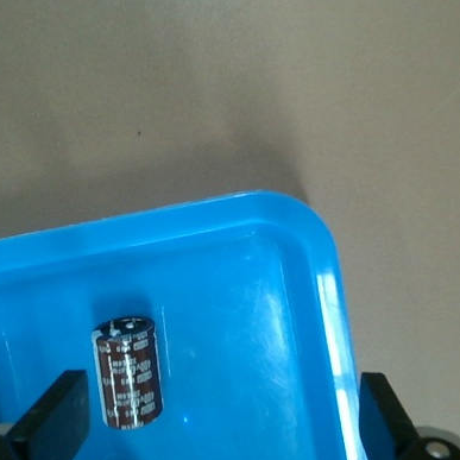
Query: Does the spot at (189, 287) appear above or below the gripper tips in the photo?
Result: above
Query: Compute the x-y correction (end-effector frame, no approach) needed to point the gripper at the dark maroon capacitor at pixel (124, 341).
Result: left by 4.9 centimeters, then up by 0.4 centimeters
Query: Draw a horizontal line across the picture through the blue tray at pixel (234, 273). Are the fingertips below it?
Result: yes
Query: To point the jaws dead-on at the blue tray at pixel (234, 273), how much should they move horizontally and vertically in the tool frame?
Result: right by 0.1 centimeters, then up by 2.9 centimeters
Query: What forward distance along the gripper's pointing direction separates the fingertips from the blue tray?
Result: about 7.6 centimeters
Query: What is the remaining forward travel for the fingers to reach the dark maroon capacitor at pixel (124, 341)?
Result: about 4.6 centimeters
